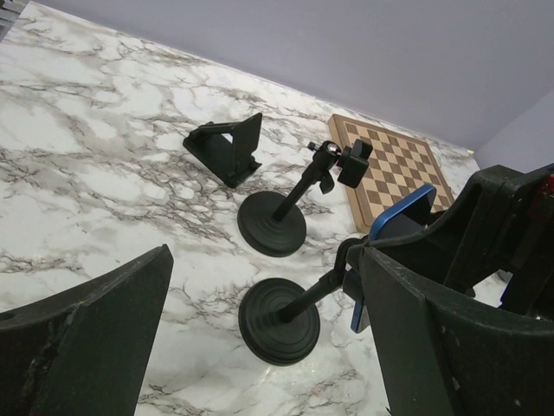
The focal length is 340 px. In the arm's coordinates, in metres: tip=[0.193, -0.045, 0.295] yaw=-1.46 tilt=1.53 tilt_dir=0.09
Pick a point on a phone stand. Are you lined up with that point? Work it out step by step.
Phone stand: pixel (279, 321)
Going straight down, the gripper lands at: (160, 379)
Error right in the image ≈ 0.129 m
Error up in the image ≈ 0.077 m
Image right, in the arm's axes = (cos(yaw), sin(yaw)) = (cos(-1.46), sin(-1.46)) = (0.111, -0.994)
Image up, in the arm's axes = (-sin(yaw), cos(yaw)) = (0.994, 0.111)
Move = error right * image right + error up * image up = 0.129 * (0.111, -0.994) + 0.077 * (0.994, 0.111) = (0.091, -0.120) m
New position = tip + move = (0.193, -0.045) + (0.091, -0.120) = (0.284, -0.165) m
Length of the move = sqrt(0.091^2 + (-0.120)^2) = 0.151 m
Lined up (within 0.02 m)? 0.151 >= 0.02, so no
